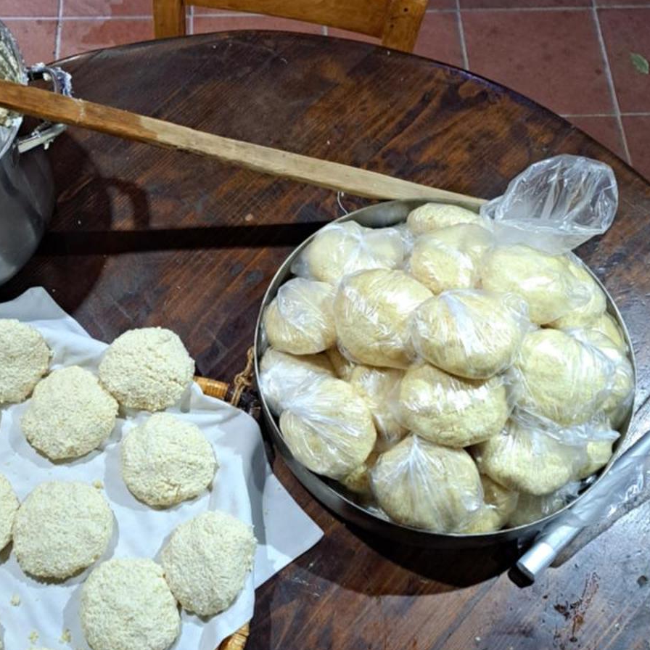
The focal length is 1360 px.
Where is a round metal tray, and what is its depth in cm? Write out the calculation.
Position in the image: (339, 492)
Endpoints: (281, 263), (487, 545)
Apparent span = sqrt((487 - 281)^2 + (545 - 263)^2) = 349 px
Physical span ≈ 29.5 cm
Depth = focal length * physical span / apparent span = 1360 * 29.5 / 349 = 115.0 cm
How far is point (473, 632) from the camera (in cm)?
114.0
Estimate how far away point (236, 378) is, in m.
1.25
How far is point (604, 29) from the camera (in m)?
2.23
